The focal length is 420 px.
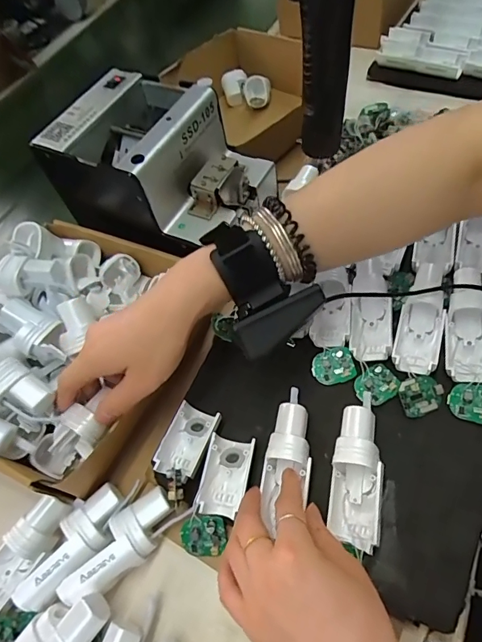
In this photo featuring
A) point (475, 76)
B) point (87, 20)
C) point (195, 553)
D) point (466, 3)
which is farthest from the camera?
point (87, 20)

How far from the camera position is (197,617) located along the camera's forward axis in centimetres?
29.8

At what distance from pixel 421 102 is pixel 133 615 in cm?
64.5

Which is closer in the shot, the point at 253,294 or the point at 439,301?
the point at 253,294

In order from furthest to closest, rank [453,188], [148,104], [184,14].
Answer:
[184,14] > [148,104] > [453,188]

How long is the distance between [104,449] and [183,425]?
0.210ft

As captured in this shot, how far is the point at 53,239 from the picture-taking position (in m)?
0.407

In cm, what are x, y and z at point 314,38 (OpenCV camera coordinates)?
(5.1, -19.7, 29.5)

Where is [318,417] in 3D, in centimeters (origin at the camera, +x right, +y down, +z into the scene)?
(6.4, 7.9, 34.9)

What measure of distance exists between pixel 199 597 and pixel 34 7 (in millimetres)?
1169

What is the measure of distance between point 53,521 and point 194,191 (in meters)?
0.296

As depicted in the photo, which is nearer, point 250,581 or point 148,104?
point 250,581

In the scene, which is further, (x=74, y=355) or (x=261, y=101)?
(x=261, y=101)

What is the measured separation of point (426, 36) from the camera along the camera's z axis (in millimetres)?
572

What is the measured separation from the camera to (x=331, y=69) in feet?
1.034

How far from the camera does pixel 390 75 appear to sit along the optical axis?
1.893 feet

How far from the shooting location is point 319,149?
0.364 m

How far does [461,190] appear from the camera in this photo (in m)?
0.275

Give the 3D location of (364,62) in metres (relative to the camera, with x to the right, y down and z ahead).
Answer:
(0.181, -0.379, 0.619)

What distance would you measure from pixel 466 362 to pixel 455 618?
7.10 inches

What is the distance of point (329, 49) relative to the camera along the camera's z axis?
0.998ft

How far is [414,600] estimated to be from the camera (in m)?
0.275

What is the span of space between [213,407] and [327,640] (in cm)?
18.6
